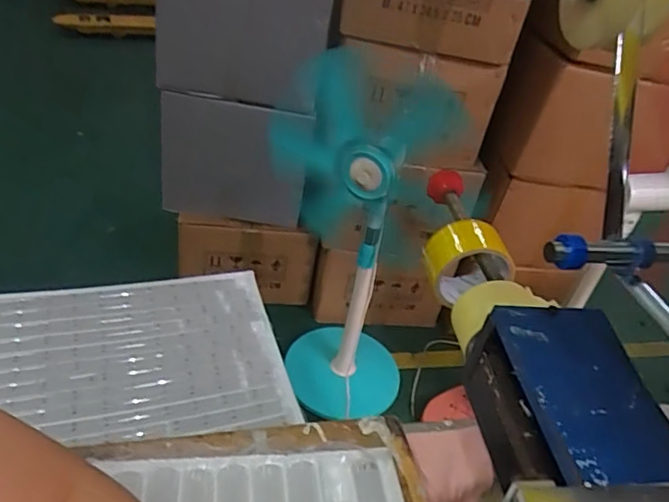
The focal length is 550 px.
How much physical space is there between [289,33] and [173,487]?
3.049ft

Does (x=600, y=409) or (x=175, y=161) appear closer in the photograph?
(x=600, y=409)

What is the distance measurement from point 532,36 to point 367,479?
0.938 metres

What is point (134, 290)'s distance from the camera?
0.920 metres

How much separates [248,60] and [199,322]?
602mm

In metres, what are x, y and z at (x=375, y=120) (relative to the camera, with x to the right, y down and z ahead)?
(0.093, -0.293, 1.235)

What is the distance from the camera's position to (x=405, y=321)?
1.518 meters

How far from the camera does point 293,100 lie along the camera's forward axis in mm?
1194

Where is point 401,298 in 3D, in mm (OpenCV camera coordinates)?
(175, 125, 1440)

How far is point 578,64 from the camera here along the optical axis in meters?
1.078

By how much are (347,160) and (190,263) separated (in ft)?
1.966

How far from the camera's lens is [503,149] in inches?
47.63

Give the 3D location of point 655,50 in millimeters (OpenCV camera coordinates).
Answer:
(588, -367, 1008)

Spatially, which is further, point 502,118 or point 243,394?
point 502,118

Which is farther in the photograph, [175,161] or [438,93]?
[175,161]

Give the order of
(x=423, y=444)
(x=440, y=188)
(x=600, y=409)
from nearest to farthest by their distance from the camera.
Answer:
(x=600, y=409)
(x=423, y=444)
(x=440, y=188)

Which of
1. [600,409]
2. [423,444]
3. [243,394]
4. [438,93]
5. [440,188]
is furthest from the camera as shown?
[438,93]

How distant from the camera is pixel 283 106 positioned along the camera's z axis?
121.1 cm

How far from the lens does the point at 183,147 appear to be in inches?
51.85

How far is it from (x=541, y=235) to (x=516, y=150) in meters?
0.247

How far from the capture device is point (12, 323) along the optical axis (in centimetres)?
80.7

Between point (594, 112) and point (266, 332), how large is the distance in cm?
79.6

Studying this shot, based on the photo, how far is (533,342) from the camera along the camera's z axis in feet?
1.405
